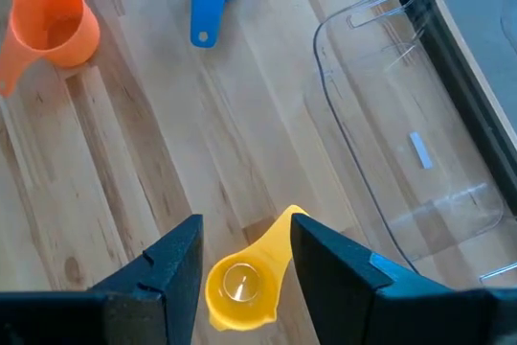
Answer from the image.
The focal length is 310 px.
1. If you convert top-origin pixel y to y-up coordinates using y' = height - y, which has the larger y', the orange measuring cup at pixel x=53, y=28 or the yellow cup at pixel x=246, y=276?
the orange measuring cup
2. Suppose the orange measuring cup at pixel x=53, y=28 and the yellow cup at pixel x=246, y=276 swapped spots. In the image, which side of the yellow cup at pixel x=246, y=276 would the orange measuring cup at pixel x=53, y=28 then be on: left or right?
right
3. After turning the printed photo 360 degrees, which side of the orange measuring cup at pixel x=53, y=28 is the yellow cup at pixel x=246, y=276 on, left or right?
right
